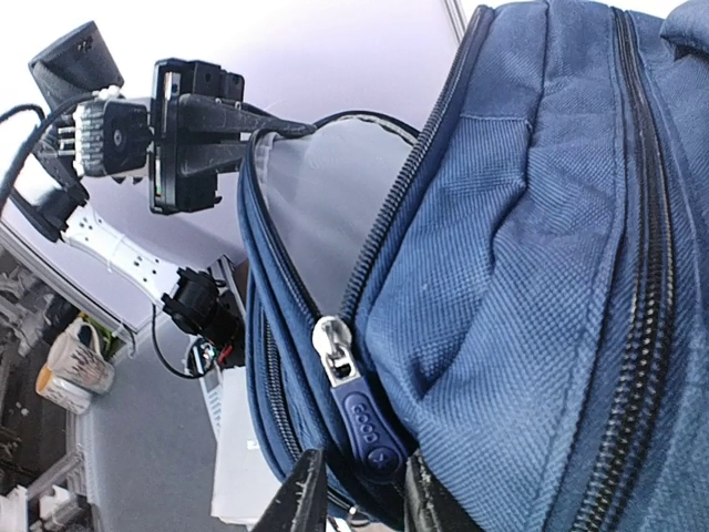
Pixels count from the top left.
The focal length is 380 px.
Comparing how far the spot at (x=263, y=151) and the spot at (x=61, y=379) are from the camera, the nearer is the spot at (x=263, y=151).
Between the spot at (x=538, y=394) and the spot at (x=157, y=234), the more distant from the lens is the spot at (x=157, y=234).
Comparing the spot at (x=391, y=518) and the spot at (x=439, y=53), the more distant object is the spot at (x=439, y=53).
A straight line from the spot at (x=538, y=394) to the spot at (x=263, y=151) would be 6.1 inches long.
